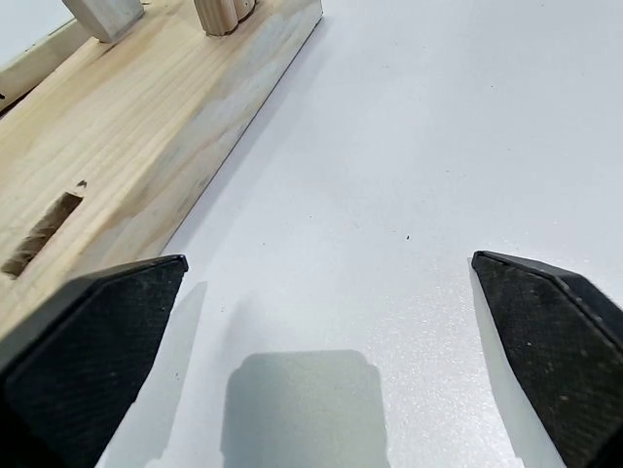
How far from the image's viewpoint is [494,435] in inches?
3.23

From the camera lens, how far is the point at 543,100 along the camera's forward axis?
0.477 feet

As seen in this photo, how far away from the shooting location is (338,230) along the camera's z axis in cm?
12.8

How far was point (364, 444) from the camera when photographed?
0.287ft

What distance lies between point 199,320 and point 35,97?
18.4 centimetres

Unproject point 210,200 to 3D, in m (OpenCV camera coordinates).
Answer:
(-0.059, -0.024, 0.153)

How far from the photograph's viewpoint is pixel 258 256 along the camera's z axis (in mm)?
129

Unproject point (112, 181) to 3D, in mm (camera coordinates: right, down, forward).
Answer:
(-86, -27, 120)

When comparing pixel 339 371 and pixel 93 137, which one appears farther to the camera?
pixel 93 137

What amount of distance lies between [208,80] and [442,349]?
15.9 cm

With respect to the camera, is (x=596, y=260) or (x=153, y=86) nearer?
(x=596, y=260)

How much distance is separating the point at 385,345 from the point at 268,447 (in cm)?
4.8

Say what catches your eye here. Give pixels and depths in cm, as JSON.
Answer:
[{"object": "seat board", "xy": [147, 117], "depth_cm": 14.1}]

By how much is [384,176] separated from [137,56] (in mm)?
166

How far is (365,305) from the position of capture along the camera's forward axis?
0.356ft

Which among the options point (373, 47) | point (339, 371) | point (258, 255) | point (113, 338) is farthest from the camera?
point (373, 47)

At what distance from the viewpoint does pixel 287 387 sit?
9.9 centimetres

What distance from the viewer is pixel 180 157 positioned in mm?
137
